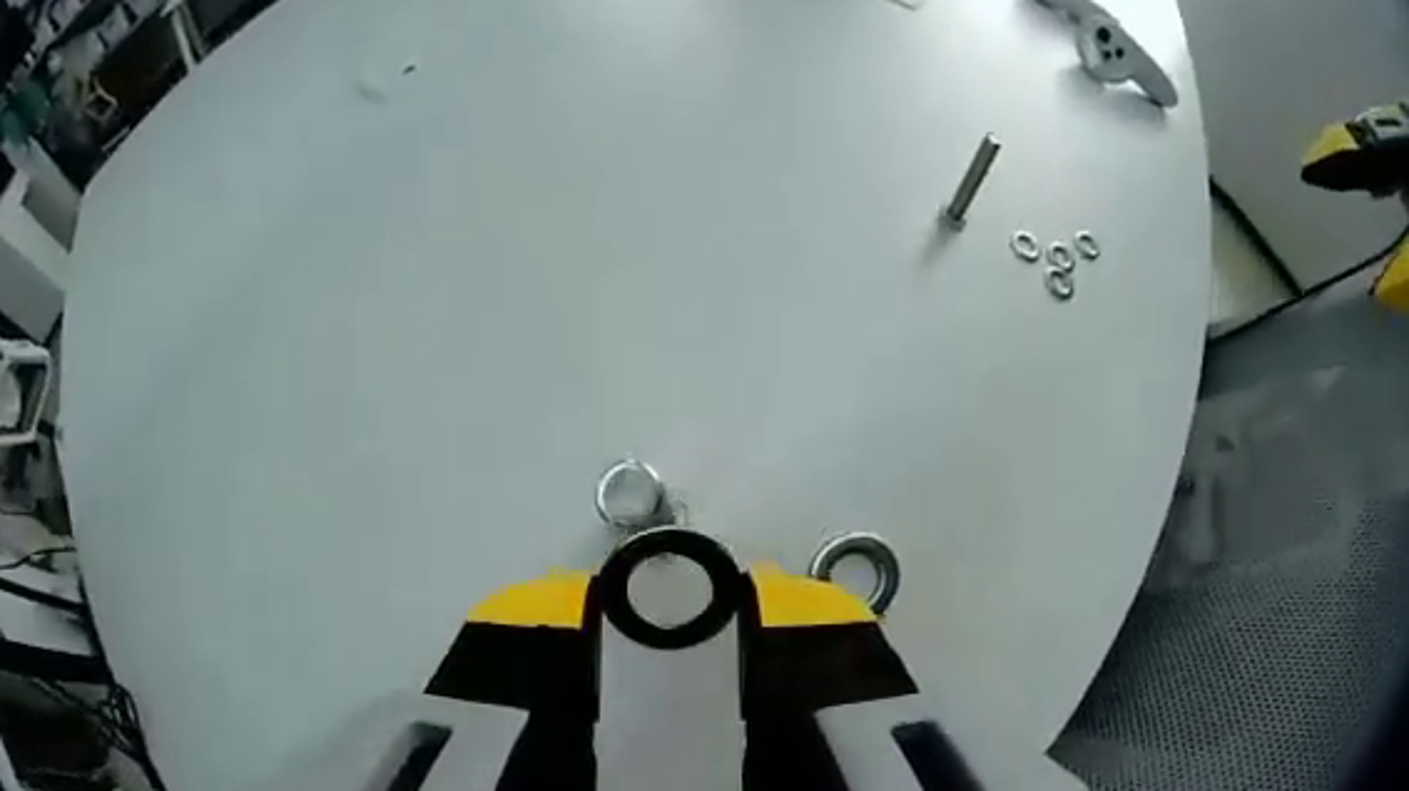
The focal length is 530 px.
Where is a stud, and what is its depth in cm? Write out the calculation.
Pixel: (631, 493)
Edges: (597, 505), (664, 486)
Size in the image = sqrt((664 - 597)^2 + (505 - 486)^2) = 70 px
Physical size: about 1.9 cm
Depth = focal length * physical size / size in the image = 530 * 1.9 / 70 = 14.4 cm
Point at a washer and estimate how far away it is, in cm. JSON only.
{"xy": [670, 588], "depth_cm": 18.4}
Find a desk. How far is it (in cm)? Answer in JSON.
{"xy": [454, 237], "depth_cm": 26.7}
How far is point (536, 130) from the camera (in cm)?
30.0
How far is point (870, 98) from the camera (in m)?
0.296
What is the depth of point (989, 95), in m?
0.298
